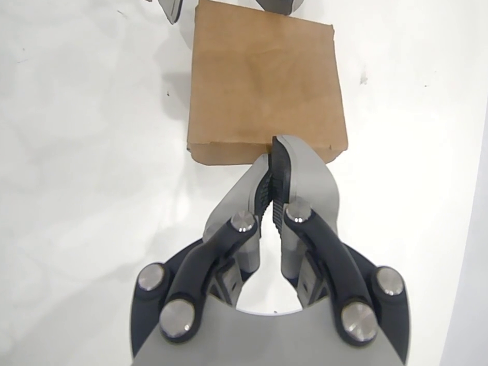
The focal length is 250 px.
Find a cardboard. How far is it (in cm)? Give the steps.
Pixel: (264, 73)
Opposite edges: (191, 81), (339, 89)
Apparent span = √((339 − 191)² + (89 − 81)²) = 148 px
True span ≈ 7.9 cm
Distance from the camera = focal length × true span / apparent span = 250 × 7.9 / 148 = 13.3 cm
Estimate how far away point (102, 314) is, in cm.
20.7
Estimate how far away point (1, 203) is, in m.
0.18
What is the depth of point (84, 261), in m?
0.20
